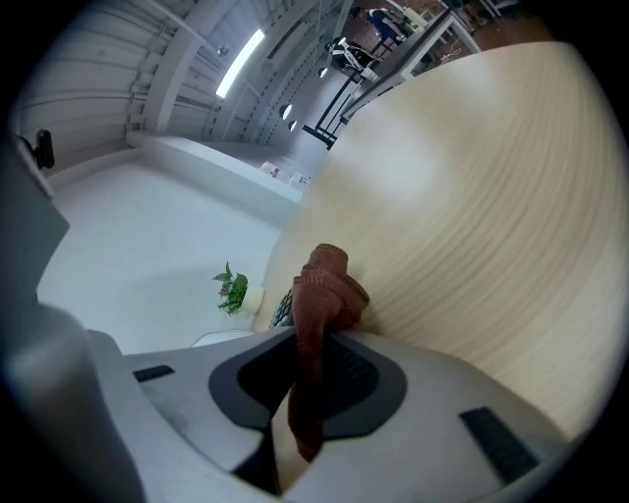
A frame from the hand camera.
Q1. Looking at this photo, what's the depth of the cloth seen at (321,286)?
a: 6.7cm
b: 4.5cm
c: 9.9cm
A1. c: 9.9cm

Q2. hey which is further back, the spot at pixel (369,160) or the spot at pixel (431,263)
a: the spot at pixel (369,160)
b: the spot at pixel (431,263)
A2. a: the spot at pixel (369,160)

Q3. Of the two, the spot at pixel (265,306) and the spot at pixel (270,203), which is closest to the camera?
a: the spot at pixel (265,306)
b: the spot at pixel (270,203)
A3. a: the spot at pixel (265,306)

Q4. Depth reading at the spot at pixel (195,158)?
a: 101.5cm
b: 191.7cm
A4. a: 101.5cm

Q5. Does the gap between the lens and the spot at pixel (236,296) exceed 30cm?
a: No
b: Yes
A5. b: Yes

